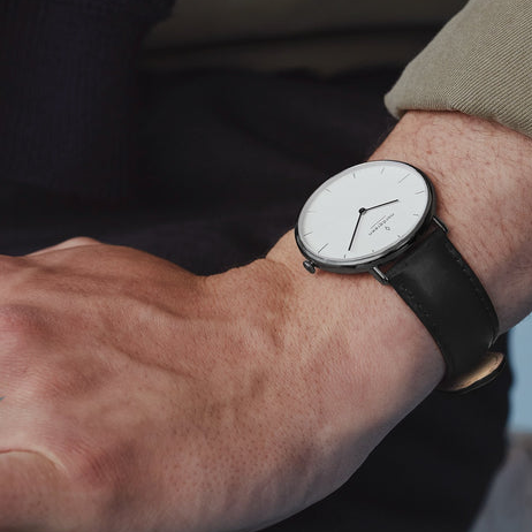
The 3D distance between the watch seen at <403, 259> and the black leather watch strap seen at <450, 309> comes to 0.018 m.
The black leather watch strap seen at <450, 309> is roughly 0.018 m across.
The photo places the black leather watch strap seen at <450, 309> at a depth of 0.331 m.
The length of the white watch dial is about 0.038 m.
